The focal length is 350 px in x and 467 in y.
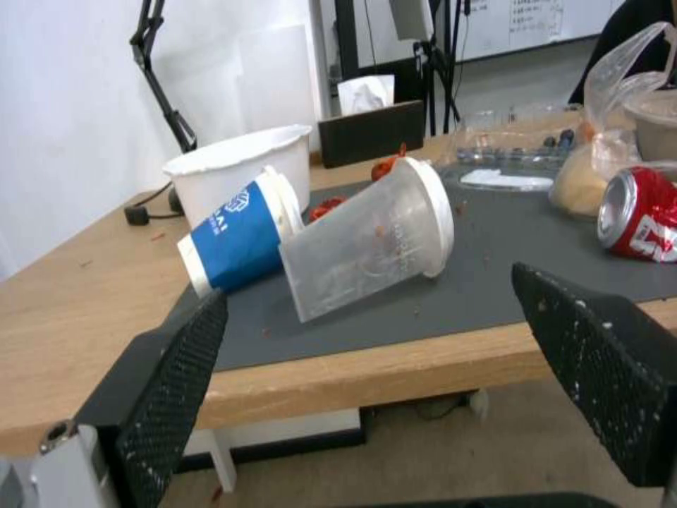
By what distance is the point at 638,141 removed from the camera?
0.413 metres

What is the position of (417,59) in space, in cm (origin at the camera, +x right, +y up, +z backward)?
(52.4, 95.9, -221.3)

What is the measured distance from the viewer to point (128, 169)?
2.854ft

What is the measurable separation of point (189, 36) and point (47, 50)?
328 millimetres

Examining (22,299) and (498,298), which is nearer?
(498,298)

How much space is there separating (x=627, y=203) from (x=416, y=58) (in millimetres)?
2186

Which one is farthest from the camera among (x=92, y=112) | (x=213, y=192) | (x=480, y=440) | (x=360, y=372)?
(x=480, y=440)

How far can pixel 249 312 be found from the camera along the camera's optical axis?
1.137 feet

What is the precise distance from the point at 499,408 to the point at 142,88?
1.338 m

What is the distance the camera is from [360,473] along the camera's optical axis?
1.121 m

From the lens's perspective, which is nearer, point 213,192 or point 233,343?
point 233,343

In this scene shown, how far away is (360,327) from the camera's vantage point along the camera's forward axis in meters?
0.295

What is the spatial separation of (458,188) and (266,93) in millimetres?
476

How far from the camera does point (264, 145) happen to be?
0.629 metres

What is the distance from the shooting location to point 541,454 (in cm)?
107.9

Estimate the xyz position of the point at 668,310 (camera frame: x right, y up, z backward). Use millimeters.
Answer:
(236, -29, -241)

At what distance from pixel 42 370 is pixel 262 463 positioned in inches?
39.00

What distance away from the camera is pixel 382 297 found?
0.325 meters

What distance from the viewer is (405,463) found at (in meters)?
1.122

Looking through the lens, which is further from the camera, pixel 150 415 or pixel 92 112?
pixel 92 112

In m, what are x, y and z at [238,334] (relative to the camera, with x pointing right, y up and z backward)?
(-0.092, -0.054, -0.319)

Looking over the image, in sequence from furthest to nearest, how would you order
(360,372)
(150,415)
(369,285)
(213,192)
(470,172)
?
(470,172) > (213,192) > (369,285) > (360,372) > (150,415)

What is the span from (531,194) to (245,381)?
0.401 meters
